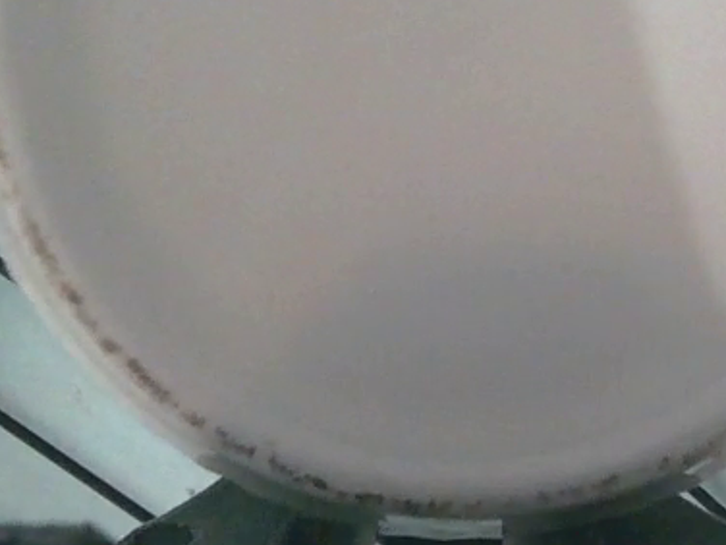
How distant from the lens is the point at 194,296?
78 mm

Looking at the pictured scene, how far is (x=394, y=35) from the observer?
0.072 m

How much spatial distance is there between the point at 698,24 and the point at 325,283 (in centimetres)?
4.0

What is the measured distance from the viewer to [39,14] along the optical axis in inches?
2.91

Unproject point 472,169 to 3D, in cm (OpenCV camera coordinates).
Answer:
(1.0, -0.9, 7.4)

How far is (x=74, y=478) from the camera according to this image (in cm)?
19.4

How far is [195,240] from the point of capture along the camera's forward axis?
77mm

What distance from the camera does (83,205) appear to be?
7.7 cm

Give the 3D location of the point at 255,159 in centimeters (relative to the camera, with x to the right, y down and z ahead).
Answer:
(-0.9, -1.0, 7.6)

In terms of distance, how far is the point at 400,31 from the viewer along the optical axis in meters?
0.072

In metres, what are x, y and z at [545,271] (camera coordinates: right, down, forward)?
(0.017, 0.000, 0.075)

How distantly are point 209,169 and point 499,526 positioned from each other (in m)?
0.043

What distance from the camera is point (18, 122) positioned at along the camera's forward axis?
0.247ft

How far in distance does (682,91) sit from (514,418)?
3.3cm

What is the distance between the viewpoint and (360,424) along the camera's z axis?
0.253ft

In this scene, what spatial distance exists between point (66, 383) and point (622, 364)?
144 millimetres

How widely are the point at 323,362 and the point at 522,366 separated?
0.018 meters
